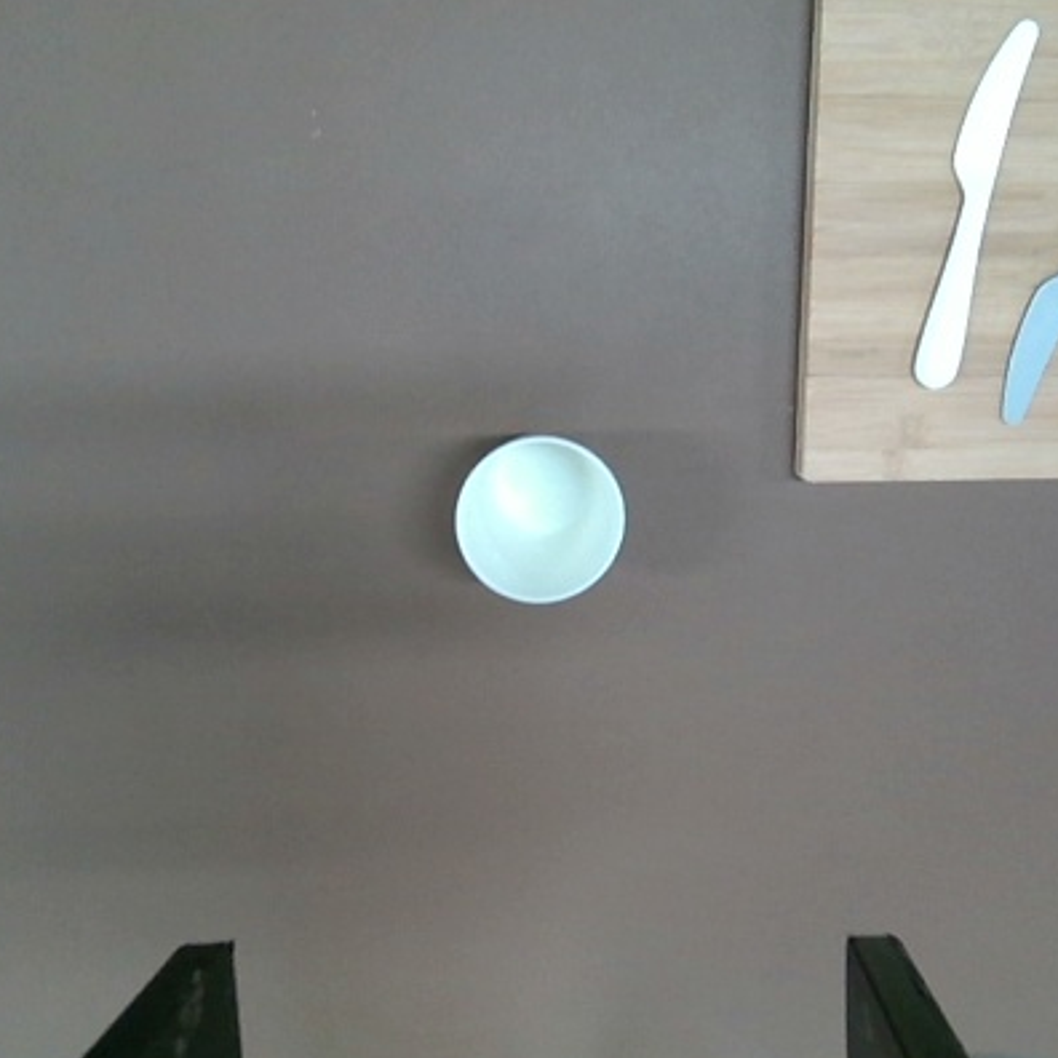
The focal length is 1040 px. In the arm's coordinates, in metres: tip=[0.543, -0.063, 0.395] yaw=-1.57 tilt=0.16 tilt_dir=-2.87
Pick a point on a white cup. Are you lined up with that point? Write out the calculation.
White cup: pixel (541, 514)
Spot straight below the gripper: (547, 498)
Offset right in the picture ≈ -0.003 m
Offset up in the picture ≈ -0.009 m
Picture right, in the arm's axes = (cos(yaw), sin(yaw)) = (cos(-1.57), sin(-1.57)) = (0.001, -1.000)
Picture up, in the arm's axes = (-sin(yaw), cos(yaw)) = (1.000, 0.001)
Move = offset right * picture right + offset up * picture up = -0.003 * (0.001, -1.000) + (-0.009) * (1.000, 0.001) = (-0.009, 0.003) m
Target = tip + move = (0.543, -0.063) + (-0.009, 0.003) = (0.534, -0.060) m
Distance to move = sqrt((-0.009)^2 + 0.003^2) = 0.009 m
Lined up (within 0.02 m)? 0.009 < 0.02, so yes
